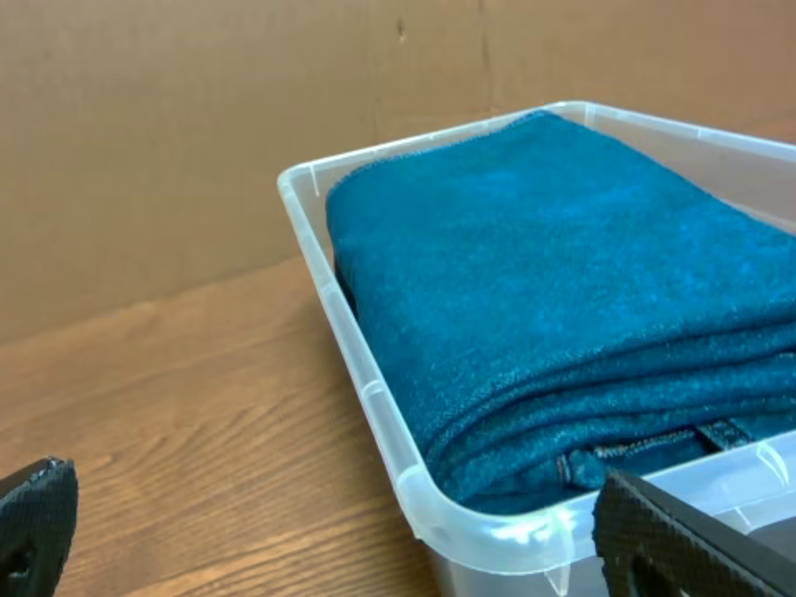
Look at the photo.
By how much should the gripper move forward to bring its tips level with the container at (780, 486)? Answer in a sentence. The forward offset of the container at (780, 486) from the gripper's fingertips along the gripper's axis is 2.7 centimeters.
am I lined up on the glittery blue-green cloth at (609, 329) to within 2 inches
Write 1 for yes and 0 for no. 0
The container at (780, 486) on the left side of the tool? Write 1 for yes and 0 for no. 0
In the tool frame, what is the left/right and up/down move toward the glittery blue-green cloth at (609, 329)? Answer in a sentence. The gripper should go 10.6 centimeters to the right and 2.8 centimeters down.
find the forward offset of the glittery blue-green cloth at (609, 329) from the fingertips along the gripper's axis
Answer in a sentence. Depth-wise, along the approach, the glittery blue-green cloth at (609, 329) lies in front of the fingers by 10.8 centimeters.
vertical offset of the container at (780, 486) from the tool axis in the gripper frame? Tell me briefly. You'd move 2.7 centimeters down.
